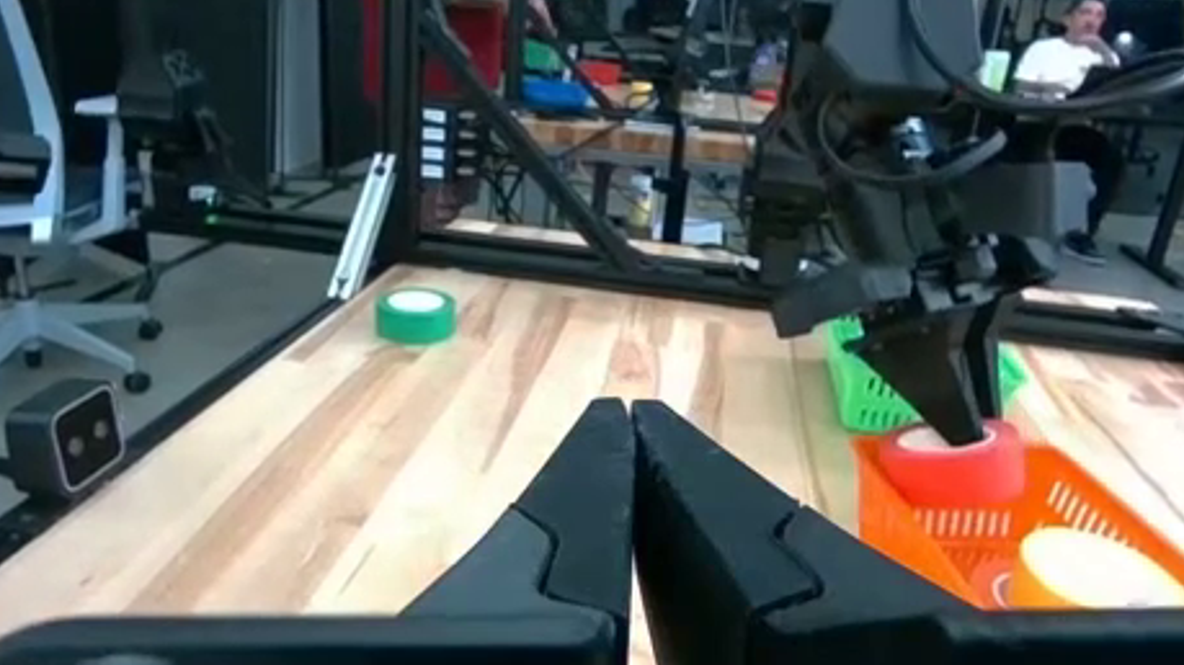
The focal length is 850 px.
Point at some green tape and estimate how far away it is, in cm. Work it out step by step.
Pixel: (411, 310)
Edges: (377, 317), (455, 317)
Apparent span = 455 − 377 = 78 px
True span ≈ 5.8 cm
Depth = focal length × true span ÷ apparent span = 850 × 5.8 ÷ 78 = 63.2 cm
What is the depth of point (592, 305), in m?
0.74
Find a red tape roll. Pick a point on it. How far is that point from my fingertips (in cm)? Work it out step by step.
Where the fingertips would meet: at (643, 450), depth ≈ 10.9 cm
Red tape roll: at (973, 475), depth ≈ 42.5 cm
Ahead = object depth − fingertip depth = 42.5 − 10.9 = 31.6 cm
Right of the fingertips ≈ 19.8 cm
Down from the fingertips ≈ 6.7 cm
Total distance = √(ahead² + right² + down²) = √(31.6² + 19.8² + 6.7²) = 37.9 cm
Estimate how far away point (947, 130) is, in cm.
39.0
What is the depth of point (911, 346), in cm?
40.7
